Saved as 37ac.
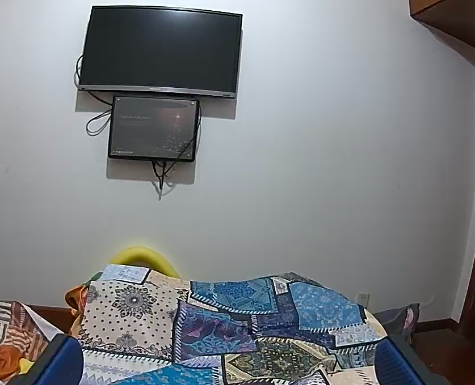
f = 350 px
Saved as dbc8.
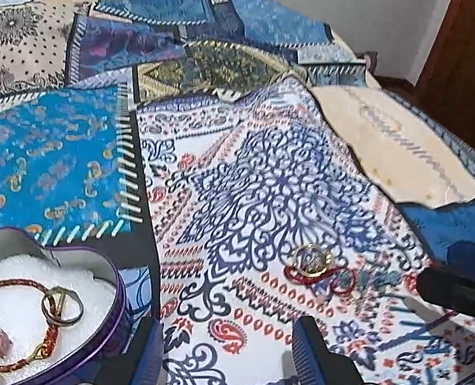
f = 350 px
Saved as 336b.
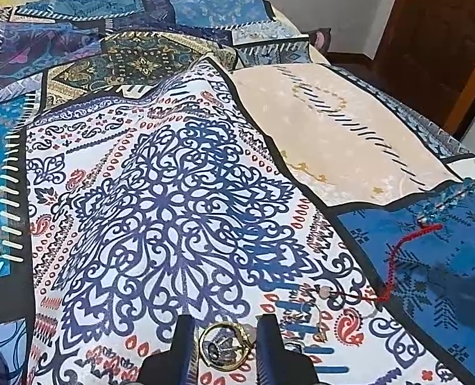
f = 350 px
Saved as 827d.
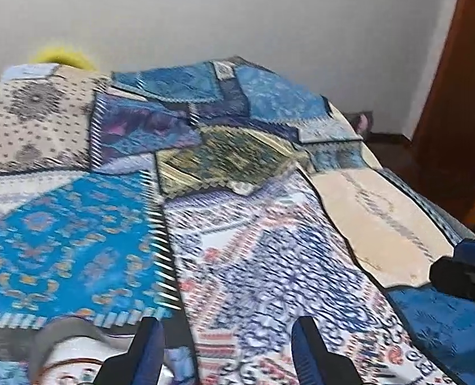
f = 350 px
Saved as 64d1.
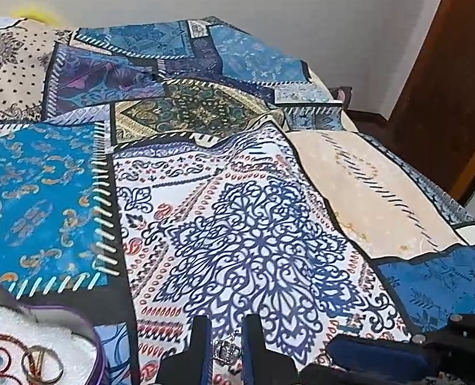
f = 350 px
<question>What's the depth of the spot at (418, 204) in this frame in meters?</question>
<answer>0.3 m.</answer>
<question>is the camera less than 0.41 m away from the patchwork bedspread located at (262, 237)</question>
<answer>Yes.</answer>
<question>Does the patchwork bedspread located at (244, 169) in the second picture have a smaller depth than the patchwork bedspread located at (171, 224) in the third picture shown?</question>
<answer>No.</answer>
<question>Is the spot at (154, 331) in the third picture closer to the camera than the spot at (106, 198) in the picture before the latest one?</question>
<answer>Yes.</answer>
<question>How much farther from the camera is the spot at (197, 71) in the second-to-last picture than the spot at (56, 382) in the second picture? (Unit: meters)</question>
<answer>0.7 m.</answer>
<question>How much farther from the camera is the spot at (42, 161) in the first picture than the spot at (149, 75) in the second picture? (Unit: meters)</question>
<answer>1.1 m.</answer>
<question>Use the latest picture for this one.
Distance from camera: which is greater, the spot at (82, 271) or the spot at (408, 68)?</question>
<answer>The spot at (408, 68).</answer>
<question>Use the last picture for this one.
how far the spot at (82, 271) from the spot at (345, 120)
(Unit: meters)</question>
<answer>0.6 m.</answer>
